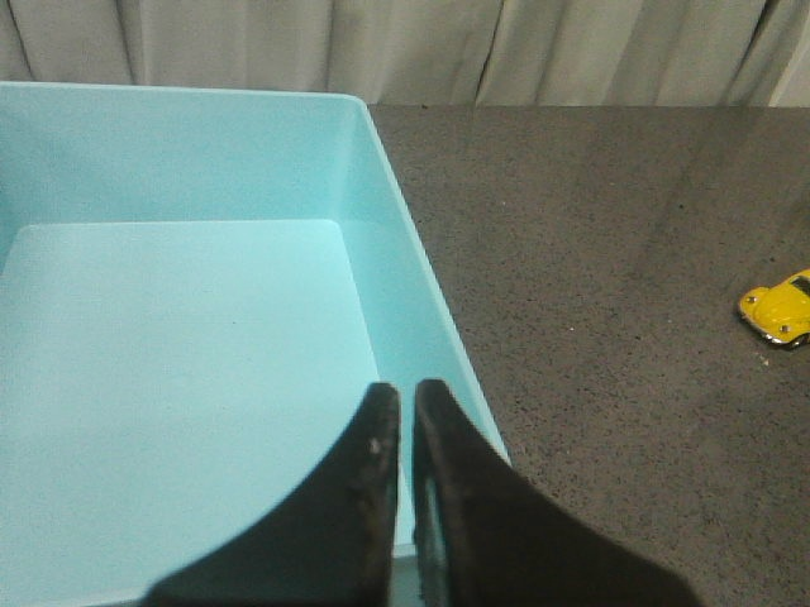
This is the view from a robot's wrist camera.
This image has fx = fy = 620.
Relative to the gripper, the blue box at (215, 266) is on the left.
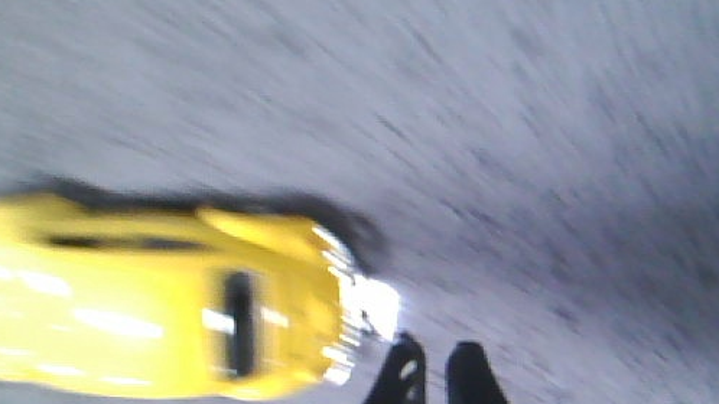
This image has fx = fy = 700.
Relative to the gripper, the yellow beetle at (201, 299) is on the left.
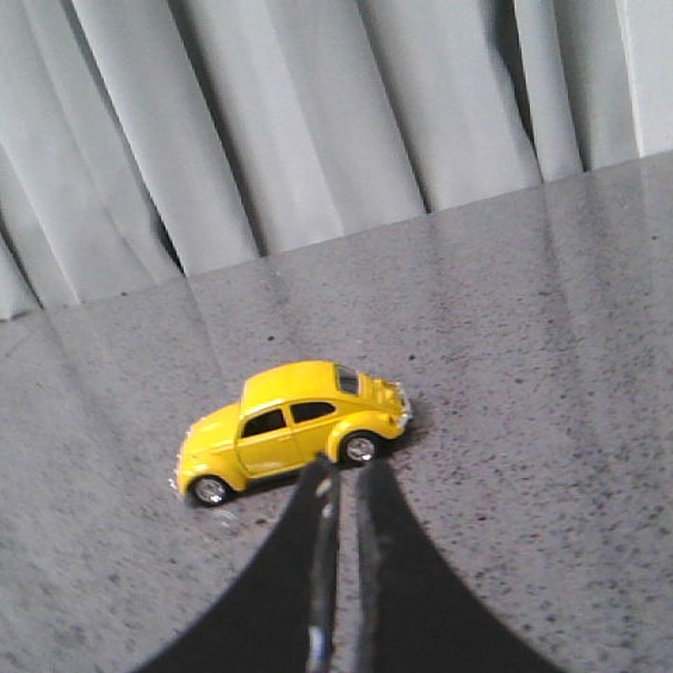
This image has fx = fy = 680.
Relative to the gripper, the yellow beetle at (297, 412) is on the left.
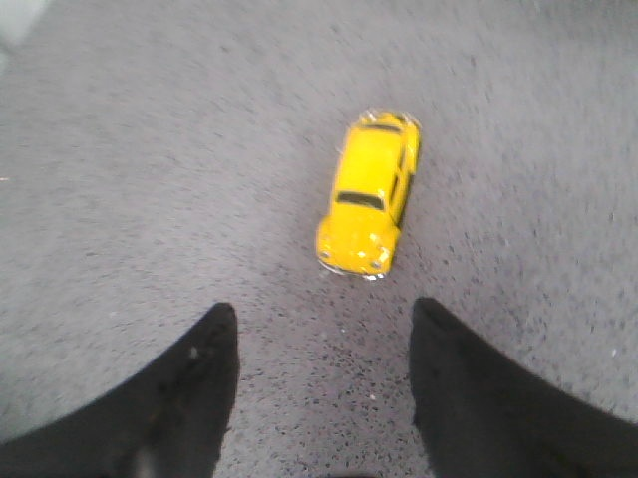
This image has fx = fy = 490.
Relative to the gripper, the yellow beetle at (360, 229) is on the right.
